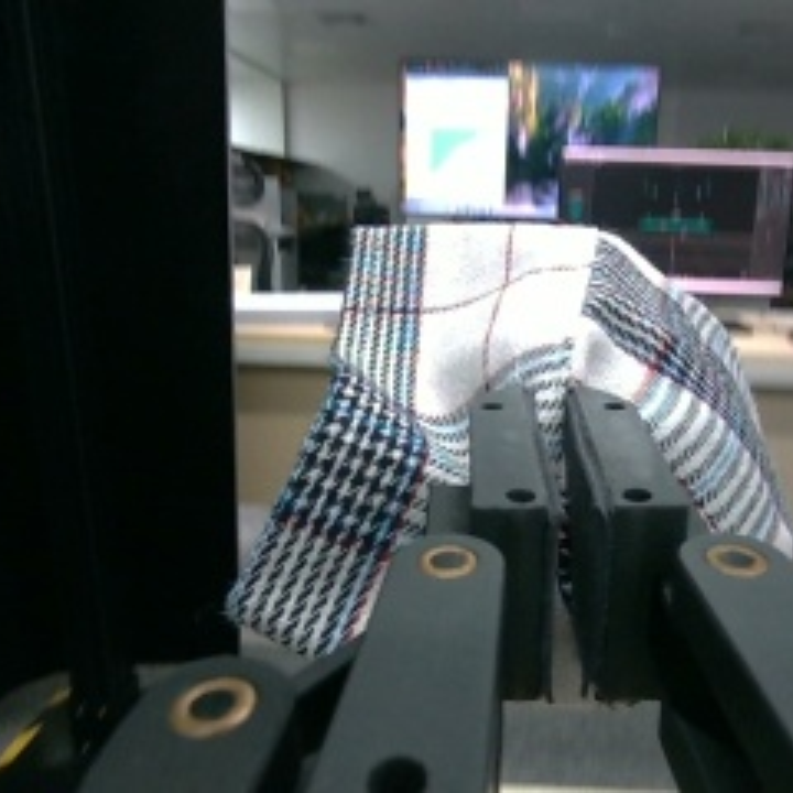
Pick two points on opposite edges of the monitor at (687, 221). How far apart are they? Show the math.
Real span ≈ 59.6 cm
Endpoints: (558, 218), (786, 224)
Span in the image = √((786 - 558)² + (224 - 218)²) = 228 px
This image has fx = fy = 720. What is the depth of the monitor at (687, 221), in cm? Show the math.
Distance = focal length × real span / span in the image = 720 × 59.6 / 228 = 188.2 cm
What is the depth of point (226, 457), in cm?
125.4
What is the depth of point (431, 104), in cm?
468.6
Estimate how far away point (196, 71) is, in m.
1.071
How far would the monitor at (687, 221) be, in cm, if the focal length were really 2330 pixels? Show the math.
Distance = focal length × real span / span in the image = 2330 × 59.6 / 228 = 609.1 cm
